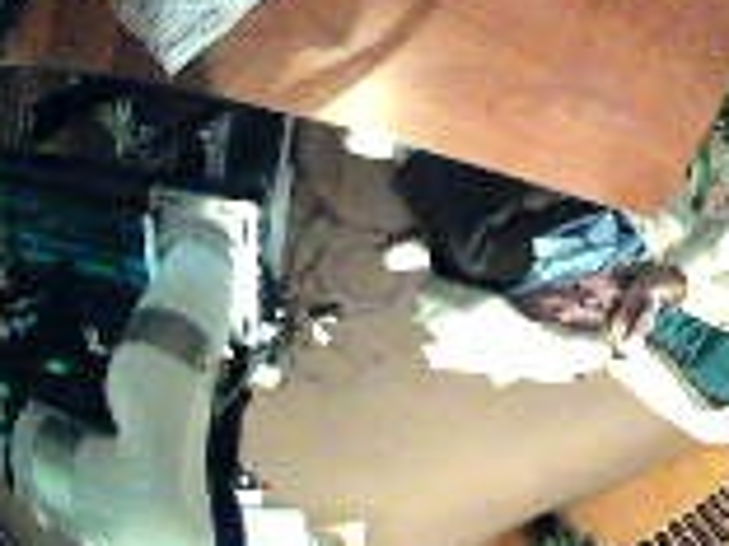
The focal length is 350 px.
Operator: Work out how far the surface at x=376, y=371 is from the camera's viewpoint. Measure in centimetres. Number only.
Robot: 164.6
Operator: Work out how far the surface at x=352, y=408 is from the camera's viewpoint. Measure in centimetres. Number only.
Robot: 180.1
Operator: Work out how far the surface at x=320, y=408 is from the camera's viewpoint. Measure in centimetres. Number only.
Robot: 179.0
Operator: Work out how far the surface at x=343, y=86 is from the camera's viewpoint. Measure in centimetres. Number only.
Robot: 28.2
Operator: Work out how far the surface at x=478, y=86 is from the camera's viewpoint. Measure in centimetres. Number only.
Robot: 27.3
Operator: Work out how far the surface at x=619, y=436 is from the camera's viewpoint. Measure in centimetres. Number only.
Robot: 261.1
